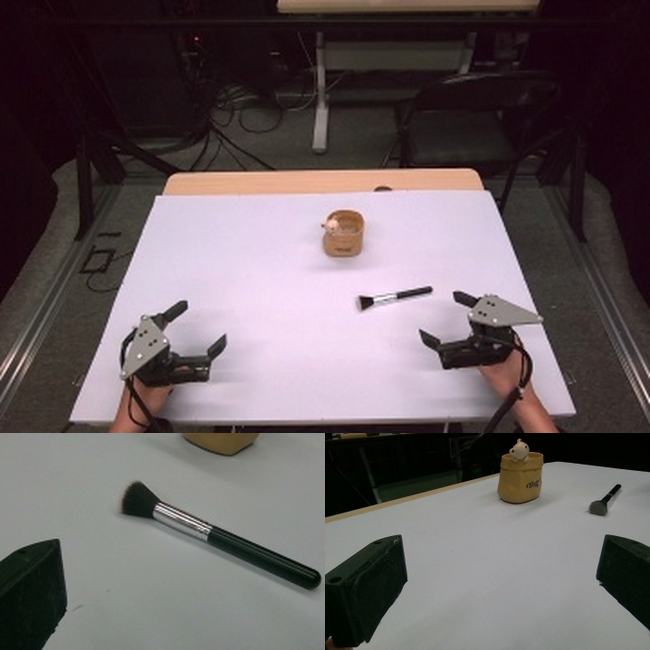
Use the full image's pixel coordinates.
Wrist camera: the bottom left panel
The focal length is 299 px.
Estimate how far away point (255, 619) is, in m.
0.17
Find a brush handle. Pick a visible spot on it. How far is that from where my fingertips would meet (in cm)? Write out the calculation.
Where the fingertips would meet: pixel (206, 554), depth ≈ 11.2 cm
Brush handle: pixel (264, 558), depth ≈ 18.6 cm
Ahead = object depth − fingertip depth = 18.6 − 11.2 = 7.4 cm
Right of the fingertips ≈ 4.2 cm
Down from the fingertips ≈ 0.8 cm
Total distance = √(ahead² + right² + down²) = √(7.4² + 4.2² + 0.8²) = 8.5 cm
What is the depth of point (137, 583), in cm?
18.3
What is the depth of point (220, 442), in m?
0.29
